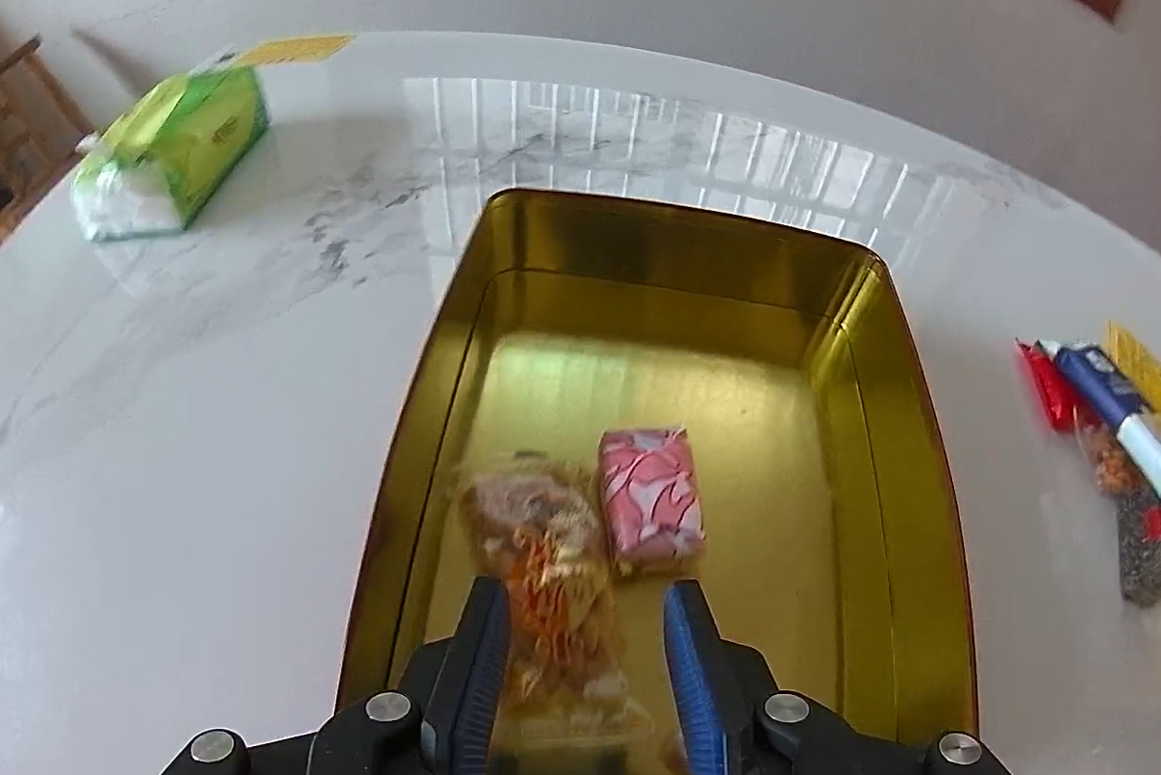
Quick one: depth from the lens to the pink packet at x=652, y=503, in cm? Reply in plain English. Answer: In camera coordinates, the pink packet at x=652, y=503 has a depth of 18.7 centimetres.
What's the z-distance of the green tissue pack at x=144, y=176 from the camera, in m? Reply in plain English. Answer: The range from the camera to the green tissue pack at x=144, y=176 is 0.253 metres.
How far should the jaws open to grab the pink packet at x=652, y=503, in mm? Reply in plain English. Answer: The pink packet at x=652, y=503 has a width of 31 millimetres.
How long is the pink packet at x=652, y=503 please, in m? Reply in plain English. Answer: Measured along its longest side, the pink packet at x=652, y=503 is about 0.047 metres.
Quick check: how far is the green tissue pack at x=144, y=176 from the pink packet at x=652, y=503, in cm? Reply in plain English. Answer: The real-world distance between the green tissue pack at x=144, y=176 and the pink packet at x=652, y=503 is approximately 33.8 centimetres.
